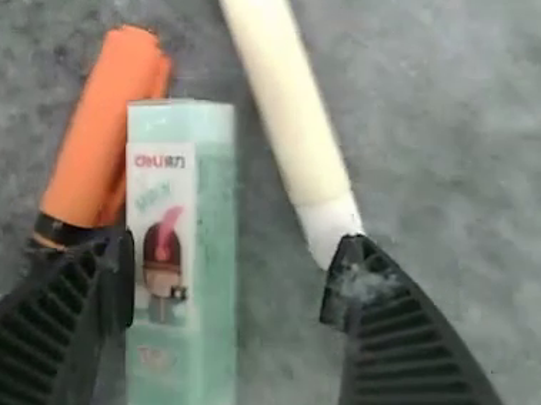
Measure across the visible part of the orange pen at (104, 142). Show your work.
Physical span ≈ 4.2 cm
Edge pixels: (73, 226), (146, 31)
Apparent span = √((146 − 73)² + (226 − 31)²) = 208 px
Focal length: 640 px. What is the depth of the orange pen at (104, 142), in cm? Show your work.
Distance = focal length × physical span ÷ apparent span = 640 × 4.2 ÷ 208 = 12.9 cm
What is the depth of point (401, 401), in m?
0.09
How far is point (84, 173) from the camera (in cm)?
12.7
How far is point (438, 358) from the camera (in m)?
0.09
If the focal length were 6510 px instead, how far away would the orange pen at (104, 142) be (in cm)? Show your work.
Distance = focal length × physical span ÷ apparent span = 6510 × 4.2 ÷ 208 = 131.5 cm
